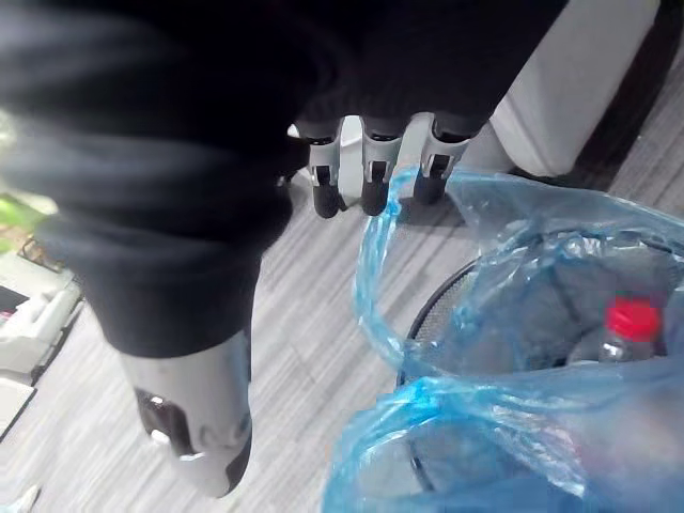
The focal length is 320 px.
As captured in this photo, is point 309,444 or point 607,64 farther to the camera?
point 309,444

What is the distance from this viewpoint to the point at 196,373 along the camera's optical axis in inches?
2.41

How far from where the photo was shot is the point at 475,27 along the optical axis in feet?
0.205

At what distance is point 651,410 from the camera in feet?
0.385

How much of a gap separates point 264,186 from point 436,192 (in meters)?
0.135

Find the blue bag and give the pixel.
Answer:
(513, 428)

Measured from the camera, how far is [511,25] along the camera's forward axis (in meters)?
0.068

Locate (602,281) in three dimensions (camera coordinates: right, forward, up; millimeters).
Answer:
(189, 227, -10)

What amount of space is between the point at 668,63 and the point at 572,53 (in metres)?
0.370

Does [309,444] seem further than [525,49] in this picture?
Yes

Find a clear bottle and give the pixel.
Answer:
(615, 337)

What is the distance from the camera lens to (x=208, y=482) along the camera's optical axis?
2.92 inches

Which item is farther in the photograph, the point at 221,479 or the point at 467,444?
the point at 467,444

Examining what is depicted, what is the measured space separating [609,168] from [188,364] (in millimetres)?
673

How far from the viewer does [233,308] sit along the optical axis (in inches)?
2.45

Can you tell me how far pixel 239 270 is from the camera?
0.196ft

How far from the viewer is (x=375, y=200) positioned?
0.579 ft

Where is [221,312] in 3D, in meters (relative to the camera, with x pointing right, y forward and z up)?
(-0.021, 0.060, -0.008)

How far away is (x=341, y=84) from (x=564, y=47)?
453 mm
